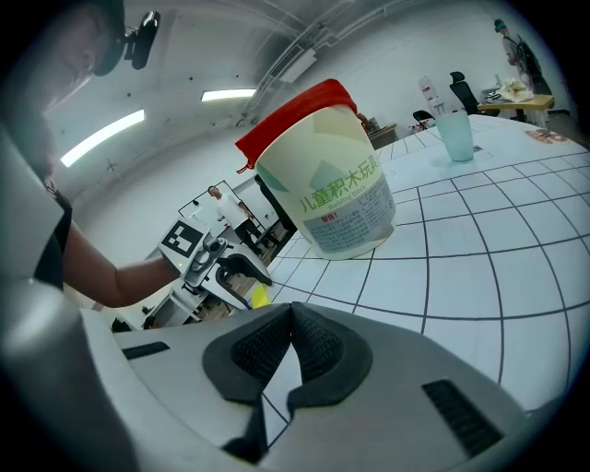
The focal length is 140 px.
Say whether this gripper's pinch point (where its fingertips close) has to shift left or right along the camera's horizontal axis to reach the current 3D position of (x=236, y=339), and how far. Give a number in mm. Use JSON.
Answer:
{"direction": "left", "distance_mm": 18}

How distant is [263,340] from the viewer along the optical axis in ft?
0.21

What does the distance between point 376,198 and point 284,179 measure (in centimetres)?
11.8

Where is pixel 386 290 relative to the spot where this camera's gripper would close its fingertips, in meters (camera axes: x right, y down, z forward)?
(0.107, 0.007, 0.019)

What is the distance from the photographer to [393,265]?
0.14 metres

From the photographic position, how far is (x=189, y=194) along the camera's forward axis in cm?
249.5

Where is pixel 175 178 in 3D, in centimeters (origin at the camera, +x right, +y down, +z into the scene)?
(-245.8, -117.2, 230.9)

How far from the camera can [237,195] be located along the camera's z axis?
129.21 inches

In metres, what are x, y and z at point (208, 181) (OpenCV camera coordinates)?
(-1.908, -1.207, 2.792)

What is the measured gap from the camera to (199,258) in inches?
8.34

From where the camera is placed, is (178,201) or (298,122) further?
(178,201)

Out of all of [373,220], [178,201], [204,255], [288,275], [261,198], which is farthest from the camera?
[261,198]

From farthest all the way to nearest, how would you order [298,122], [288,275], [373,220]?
[288,275]
[373,220]
[298,122]

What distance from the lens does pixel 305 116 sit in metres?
0.12

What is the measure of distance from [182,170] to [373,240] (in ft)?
11.92

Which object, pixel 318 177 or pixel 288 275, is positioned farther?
pixel 288 275

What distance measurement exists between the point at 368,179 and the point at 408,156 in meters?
0.41

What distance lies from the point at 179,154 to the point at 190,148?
0.989 feet

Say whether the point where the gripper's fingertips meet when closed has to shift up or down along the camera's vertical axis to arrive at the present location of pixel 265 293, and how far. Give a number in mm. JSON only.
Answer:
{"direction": "down", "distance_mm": 54}

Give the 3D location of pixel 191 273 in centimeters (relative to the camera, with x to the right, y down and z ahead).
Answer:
(-17.4, 6.8, 20.5)

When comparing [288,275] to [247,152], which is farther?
[288,275]

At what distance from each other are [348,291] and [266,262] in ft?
7.52

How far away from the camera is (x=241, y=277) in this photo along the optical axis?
2465mm

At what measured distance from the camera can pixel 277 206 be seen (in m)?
1.36

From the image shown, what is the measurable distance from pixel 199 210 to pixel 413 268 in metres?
3.20

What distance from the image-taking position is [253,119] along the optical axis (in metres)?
3.49

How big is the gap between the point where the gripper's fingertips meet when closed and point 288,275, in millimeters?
160
